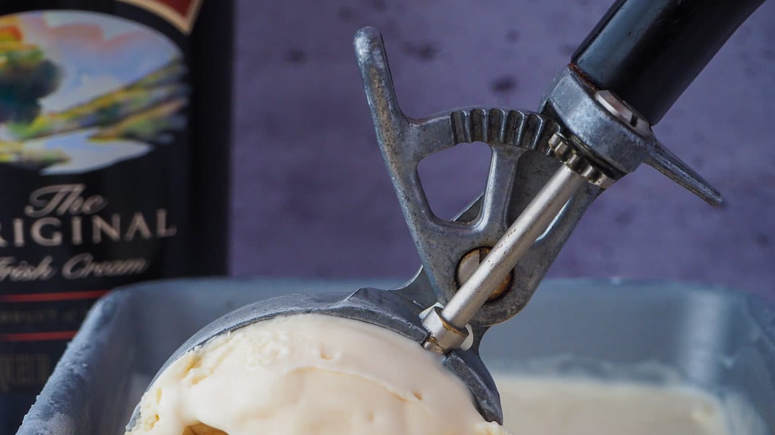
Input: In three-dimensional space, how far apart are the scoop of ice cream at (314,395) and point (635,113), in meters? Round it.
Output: 0.07m
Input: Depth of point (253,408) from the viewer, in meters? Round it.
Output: 0.24m
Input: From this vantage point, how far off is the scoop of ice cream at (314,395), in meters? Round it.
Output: 0.24m
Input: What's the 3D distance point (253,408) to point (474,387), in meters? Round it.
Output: 0.04m
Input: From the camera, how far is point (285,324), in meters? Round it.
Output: 0.25m
